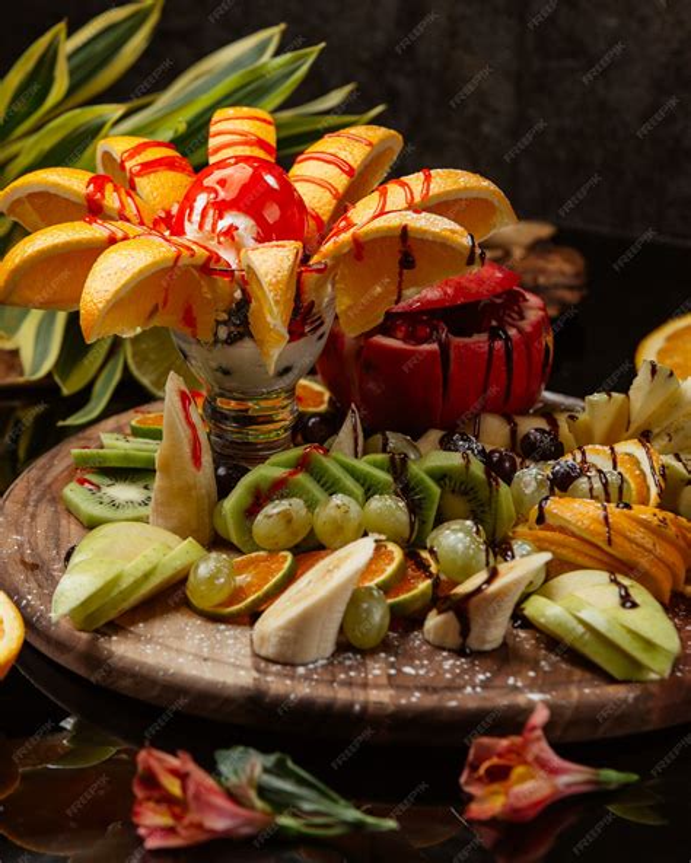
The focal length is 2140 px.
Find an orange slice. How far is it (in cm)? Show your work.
Location: (438, 200)
Endpoints: (337, 222), (508, 200)
Size in the image = sqrt((508 - 337)**2 + (222 - 200)**2) = 172 px
Physical size ~ 7.7 cm
Distance = focal length * physical size / size in the image = 2140 * 7.7 / 172 = 95.8 cm
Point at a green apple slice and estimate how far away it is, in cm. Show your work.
Location: (613, 607)
Endpoints: (559, 576), (678, 634)
Size in the image = sqrt((678 - 559)**2 + (634 - 576)**2) = 132 px
Physical size ~ 5.3 cm
Distance = focal length * physical size / size in the image = 2140 * 5.3 / 132 = 85.9 cm
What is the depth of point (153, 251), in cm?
89.1
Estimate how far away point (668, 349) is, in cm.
113.1
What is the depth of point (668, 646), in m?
0.839
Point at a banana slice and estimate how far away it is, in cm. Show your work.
Location: (184, 470)
Endpoints: (178, 375), (187, 537)
Size in the image = sqrt((187 - 178)**2 + (537 - 375)**2) = 162 px
Physical size ~ 7.0 cm
Distance = focal length * physical size / size in the image = 2140 * 7.0 / 162 = 92.5 cm
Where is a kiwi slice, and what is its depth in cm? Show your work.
Location: (264, 494)
Endpoints: (225, 522), (315, 481)
Size in the image = sqrt((315 - 225)**2 + (522 - 481)**2) = 99 px
Physical size ~ 4.3 cm
Distance = focal length * physical size / size in the image = 2140 * 4.3 / 99 = 92.9 cm
